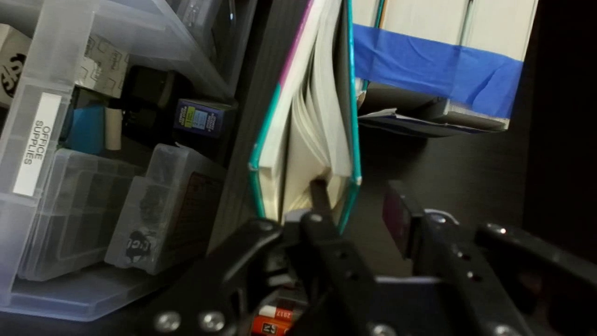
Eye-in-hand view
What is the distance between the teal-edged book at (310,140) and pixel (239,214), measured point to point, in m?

0.067 metres

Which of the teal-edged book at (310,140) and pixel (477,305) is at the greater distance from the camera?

the teal-edged book at (310,140)

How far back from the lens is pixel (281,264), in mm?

117 millimetres

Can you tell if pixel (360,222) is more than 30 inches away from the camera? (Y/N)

N

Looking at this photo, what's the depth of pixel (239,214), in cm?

19.7 centimetres

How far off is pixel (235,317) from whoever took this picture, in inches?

3.6 inches

